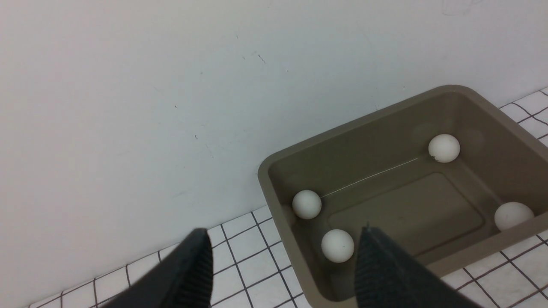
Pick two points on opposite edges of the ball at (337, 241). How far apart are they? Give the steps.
Physical size ~ 3.8 cm
Edges: (337, 229), (337, 262)
Size in pixels = 262 - 229 = 33 px
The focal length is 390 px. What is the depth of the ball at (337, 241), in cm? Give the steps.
Depth = focal length * physical size / size in pixels = 390 * 3.8 / 33 = 44.9 cm
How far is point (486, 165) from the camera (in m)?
0.499
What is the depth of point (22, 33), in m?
0.312
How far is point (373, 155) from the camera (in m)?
0.531
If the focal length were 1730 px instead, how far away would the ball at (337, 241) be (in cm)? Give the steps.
Depth = focal length * physical size / size in pixels = 1730 * 3.8 / 33 = 199.2 cm
